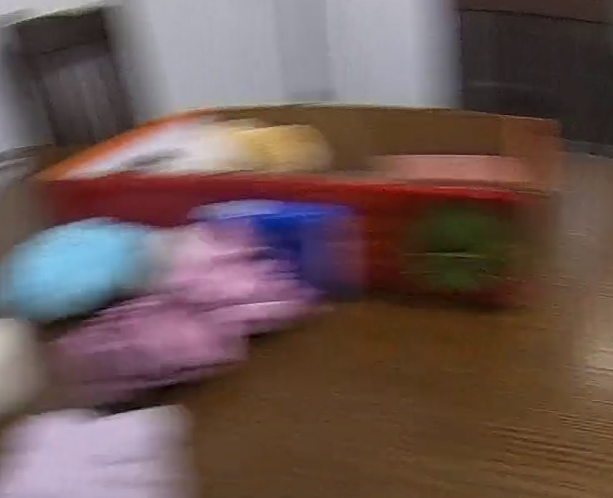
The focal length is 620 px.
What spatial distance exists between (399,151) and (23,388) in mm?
393

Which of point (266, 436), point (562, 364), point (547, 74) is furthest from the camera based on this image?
point (547, 74)

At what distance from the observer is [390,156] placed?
0.540 m

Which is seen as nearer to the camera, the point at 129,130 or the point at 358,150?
the point at 358,150

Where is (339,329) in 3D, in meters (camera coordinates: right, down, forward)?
(0.018, 0.044, 0.337)

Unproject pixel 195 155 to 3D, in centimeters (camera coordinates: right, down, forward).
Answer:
(-9.4, -8.3, 53.1)

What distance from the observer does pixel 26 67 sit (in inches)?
36.50

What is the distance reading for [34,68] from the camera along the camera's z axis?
3.115 feet

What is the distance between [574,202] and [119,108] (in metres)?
0.984

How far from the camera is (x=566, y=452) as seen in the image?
238 millimetres

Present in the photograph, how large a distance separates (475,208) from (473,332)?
0.221ft

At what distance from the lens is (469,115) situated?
0.535 m

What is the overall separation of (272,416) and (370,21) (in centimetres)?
187.8

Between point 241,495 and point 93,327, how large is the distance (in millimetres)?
123

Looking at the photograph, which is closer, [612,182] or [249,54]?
[612,182]

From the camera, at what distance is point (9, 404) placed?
0.282 metres

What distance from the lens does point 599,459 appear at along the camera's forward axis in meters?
0.233

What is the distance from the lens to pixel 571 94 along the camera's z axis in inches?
63.74

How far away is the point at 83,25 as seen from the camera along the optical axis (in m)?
1.125

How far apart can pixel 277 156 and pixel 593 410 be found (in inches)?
14.18

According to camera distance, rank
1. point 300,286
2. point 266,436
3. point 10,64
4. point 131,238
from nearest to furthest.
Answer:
point 266,436
point 300,286
point 131,238
point 10,64

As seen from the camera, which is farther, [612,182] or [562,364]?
[612,182]

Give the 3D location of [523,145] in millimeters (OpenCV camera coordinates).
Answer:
(193, -99, 524)
